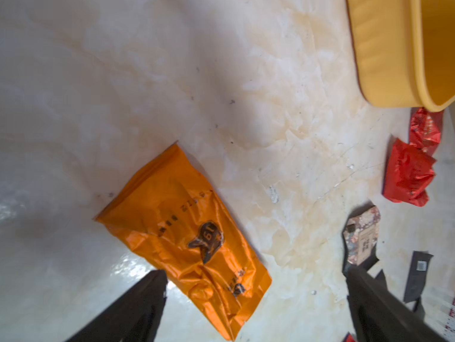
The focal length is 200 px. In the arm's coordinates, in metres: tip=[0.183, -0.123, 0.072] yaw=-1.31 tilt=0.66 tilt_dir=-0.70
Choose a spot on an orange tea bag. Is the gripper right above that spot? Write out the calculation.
Orange tea bag: at (168, 216)
Spot straight below the gripper: (215, 238)
Offset right in the picture ≈ -0.030 m
Offset up in the picture ≈ 0.020 m
Picture right, in the arm's axes = (cos(yaw), sin(yaw)) = (cos(-1.31), sin(-1.31)) = (0.258, -0.966)
Picture up, in the arm's axes = (-sin(yaw), cos(yaw)) = (0.966, 0.258)
Move = offset right × picture right + offset up × picture up = -0.030 × (0.258, -0.966) + 0.020 × (0.966, 0.258) = (0.012, 0.034) m
Target = tip + move = (0.183, -0.123) + (0.012, 0.034) = (0.195, -0.089) m
Distance to move = √(0.012² + 0.034²) = 0.036 m
Lined up (within 0.02 m)? 0.036 ≥ 0.02, so no
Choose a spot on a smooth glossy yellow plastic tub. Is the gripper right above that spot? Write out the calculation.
Smooth glossy yellow plastic tub: at (413, 29)
Spot straight below the gripper: (215, 238)
Offset right in the picture ≈ 0.157 m
Offset up in the picture ≈ 0.147 m
Picture right, in the arm's axes = (cos(yaw), sin(yaw)) = (cos(-1.31), sin(-1.31)) = (0.258, -0.966)
Picture up, in the arm's axes = (-sin(yaw), cos(yaw)) = (0.966, 0.258)
Move = offset right × picture right + offset up × picture up = 0.157 × (0.258, -0.966) + 0.147 × (0.966, 0.258) = (0.183, -0.114) m
Target = tip + move = (0.183, -0.123) + (0.183, -0.114) = (0.366, -0.237) m
Distance to move = √(0.183² + (-0.114)²) = 0.216 m
Lined up (within 0.02 m)? 0.216 ≥ 0.02, so no
